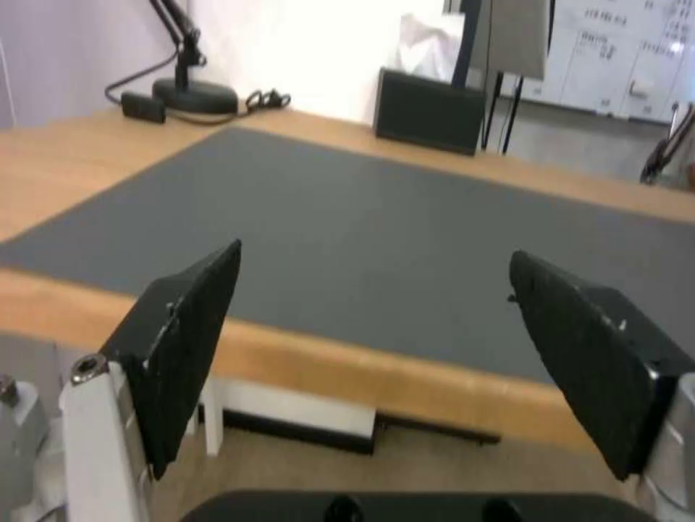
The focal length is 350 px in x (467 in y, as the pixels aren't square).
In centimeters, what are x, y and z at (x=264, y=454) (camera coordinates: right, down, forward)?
(-25.0, 43.7, 106.1)

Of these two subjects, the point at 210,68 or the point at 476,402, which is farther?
the point at 210,68

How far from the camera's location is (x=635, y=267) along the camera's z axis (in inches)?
14.76

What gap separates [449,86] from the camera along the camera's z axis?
68.0cm

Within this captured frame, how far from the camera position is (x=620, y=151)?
2860mm

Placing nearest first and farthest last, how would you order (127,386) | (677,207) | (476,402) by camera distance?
(127,386) < (476,402) < (677,207)

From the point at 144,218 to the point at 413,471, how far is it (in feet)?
3.376

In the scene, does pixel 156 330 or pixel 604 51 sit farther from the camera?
pixel 604 51

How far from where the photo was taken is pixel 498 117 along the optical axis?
277.7cm

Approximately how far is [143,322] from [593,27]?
3237 mm

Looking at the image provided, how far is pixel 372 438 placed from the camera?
110.7 centimetres

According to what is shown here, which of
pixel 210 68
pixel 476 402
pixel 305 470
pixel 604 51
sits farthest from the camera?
pixel 604 51

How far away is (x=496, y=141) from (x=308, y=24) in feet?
8.162

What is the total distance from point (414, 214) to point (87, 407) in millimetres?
355

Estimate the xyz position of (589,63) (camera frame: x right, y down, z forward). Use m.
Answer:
(1.770, -1.084, 2.540)

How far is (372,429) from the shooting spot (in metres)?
1.099

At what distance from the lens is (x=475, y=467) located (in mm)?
1126

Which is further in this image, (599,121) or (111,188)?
(599,121)

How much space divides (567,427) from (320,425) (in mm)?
974

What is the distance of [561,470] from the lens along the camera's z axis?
116.4cm

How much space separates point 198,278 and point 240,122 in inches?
22.45

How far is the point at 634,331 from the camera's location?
0.082m

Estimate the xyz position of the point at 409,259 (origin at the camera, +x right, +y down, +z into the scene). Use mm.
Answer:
(55, -1, 309)
